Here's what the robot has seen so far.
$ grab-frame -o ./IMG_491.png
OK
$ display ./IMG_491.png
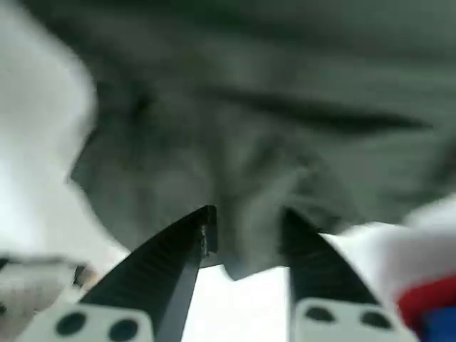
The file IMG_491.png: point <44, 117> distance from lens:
18 centimetres
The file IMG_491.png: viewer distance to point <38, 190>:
20 centimetres
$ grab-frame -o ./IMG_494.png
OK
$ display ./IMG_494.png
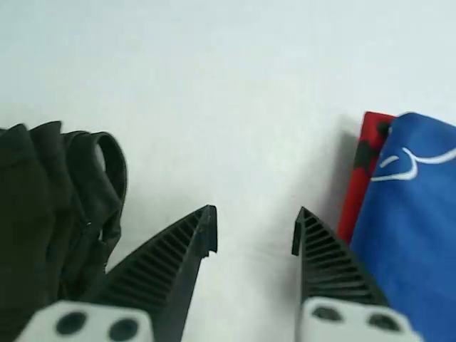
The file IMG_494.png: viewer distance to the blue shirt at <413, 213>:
15 centimetres
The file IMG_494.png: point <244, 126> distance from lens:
22 centimetres
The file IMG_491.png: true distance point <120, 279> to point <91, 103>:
11 centimetres
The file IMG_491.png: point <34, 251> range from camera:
23 centimetres
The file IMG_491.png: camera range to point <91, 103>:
17 centimetres
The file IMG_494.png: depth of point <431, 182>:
16 centimetres
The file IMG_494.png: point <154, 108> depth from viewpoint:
22 centimetres
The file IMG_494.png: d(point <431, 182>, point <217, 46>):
17 centimetres
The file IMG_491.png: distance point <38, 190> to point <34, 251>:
5 centimetres
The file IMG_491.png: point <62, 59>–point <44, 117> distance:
4 centimetres
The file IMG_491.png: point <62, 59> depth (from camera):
16 centimetres
